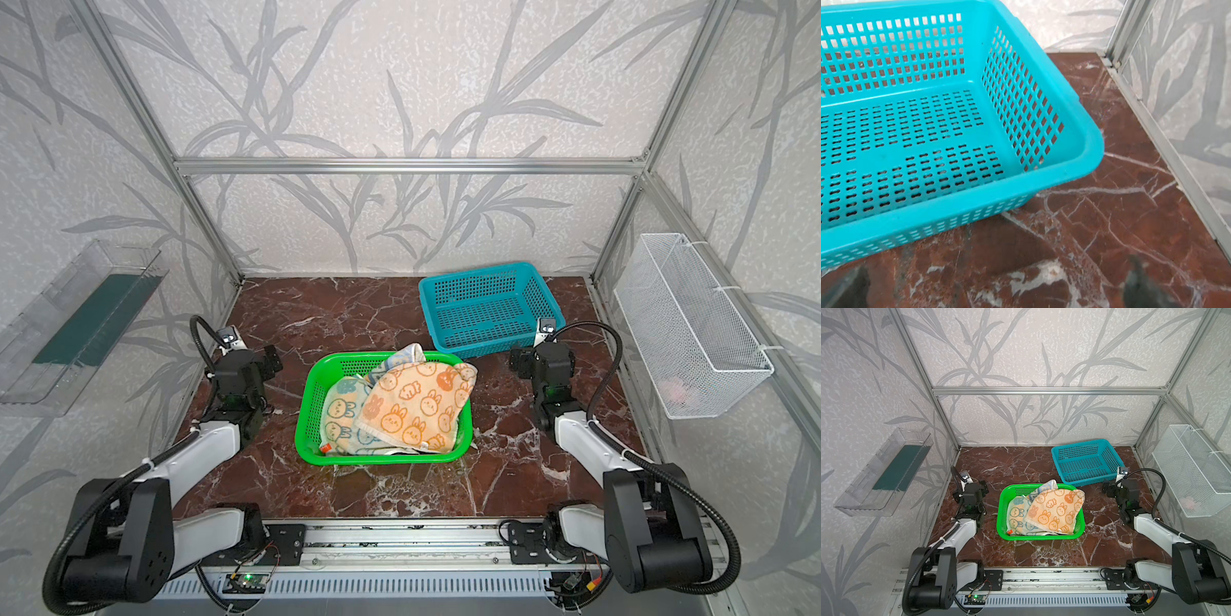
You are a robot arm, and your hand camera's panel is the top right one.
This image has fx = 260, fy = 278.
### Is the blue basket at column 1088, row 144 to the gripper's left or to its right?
right

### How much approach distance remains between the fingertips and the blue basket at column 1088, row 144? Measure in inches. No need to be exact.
4

